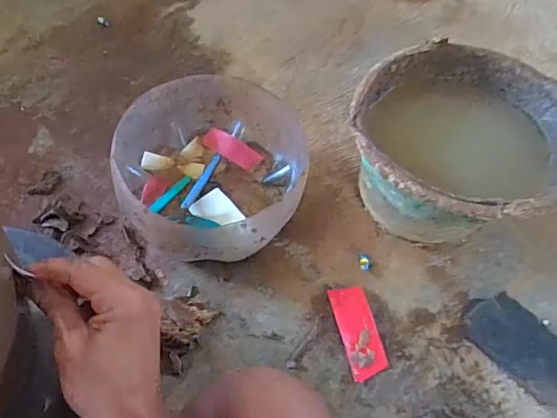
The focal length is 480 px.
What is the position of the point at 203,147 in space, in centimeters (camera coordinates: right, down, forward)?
(-11.4, -9.3, 71.9)

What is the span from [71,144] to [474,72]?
0.581 m

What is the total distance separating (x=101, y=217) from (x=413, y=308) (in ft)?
1.410

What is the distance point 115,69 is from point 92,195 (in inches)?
10.01

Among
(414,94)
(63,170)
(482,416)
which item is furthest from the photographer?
(414,94)

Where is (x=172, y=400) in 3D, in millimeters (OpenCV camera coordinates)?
(-122, 221, 544)

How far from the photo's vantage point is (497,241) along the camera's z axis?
2.347 ft

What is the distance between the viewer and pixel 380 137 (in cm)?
81.8

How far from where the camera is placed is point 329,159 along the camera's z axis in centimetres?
75.6

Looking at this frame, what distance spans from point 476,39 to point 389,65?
15.21 inches

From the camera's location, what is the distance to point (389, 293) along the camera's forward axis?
0.660 metres

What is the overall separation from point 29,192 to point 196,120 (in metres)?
0.267

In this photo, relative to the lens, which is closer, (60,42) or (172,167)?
(172,167)

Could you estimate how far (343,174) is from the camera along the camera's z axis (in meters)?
0.743

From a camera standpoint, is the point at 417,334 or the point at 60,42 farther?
the point at 60,42

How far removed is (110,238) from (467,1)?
2.654 ft

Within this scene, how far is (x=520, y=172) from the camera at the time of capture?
686mm

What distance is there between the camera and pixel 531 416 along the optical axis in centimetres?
61.1

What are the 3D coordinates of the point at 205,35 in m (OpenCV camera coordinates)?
(-0.134, -0.318, 0.872)

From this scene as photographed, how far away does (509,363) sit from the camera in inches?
24.23

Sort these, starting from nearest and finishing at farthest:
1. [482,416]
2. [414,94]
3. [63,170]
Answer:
1. [482,416]
2. [63,170]
3. [414,94]

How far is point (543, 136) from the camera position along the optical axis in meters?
0.668

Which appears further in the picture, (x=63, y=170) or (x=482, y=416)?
(x=63, y=170)
